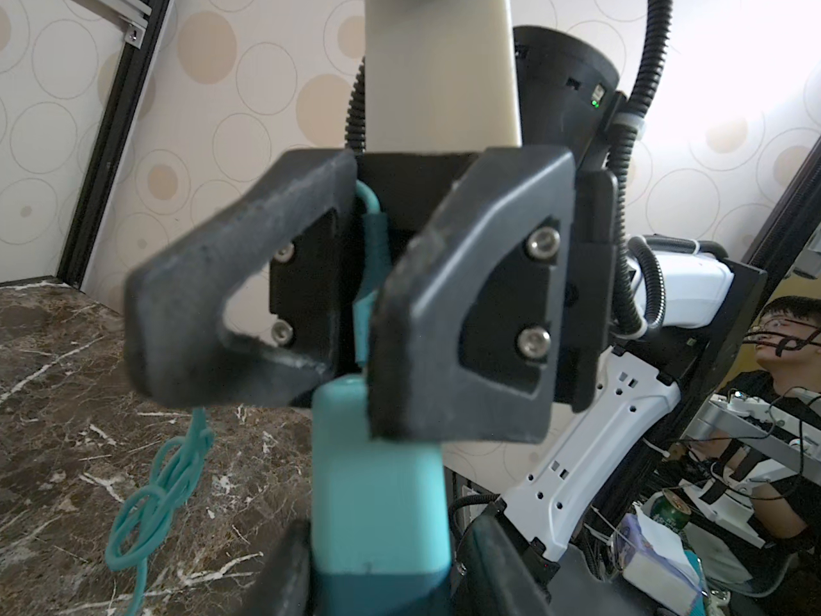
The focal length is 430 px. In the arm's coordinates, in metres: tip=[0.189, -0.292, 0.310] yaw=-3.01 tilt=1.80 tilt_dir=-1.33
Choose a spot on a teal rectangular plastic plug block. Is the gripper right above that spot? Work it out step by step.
Teal rectangular plastic plug block: pixel (380, 510)
Spot straight below the gripper: (385, 543)
Offset right in the picture ≈ -0.008 m
Offset up in the picture ≈ -0.011 m (measured parallel to the ground, though from here the point appears above the landing spot)
Picture right, in the arm's axes = (cos(yaw), sin(yaw)) = (cos(-3.01), sin(-3.01)) = (-0.991, -0.131)
Picture up, in the arm's axes = (-sin(yaw), cos(yaw)) = (0.131, -0.991)
Move = offset right * picture right + offset up * picture up = -0.008 * (-0.991, -0.131) + (-0.011) * (0.131, -0.991) = (0.006, 0.012) m
Target = tip + move = (0.189, -0.292) + (0.006, 0.012) = (0.195, -0.280) m
Length of the move = sqrt(0.006^2 + 0.012^2) = 0.013 m
Lined up (within 0.02 m)? 0.013 < 0.02, so yes
